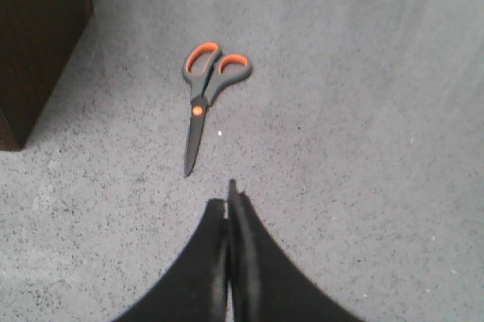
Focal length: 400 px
Query: How distant is the scissors at (x=212, y=80) from the gripper fingertips (cm)? Leave out the unit.
Result: 33.3
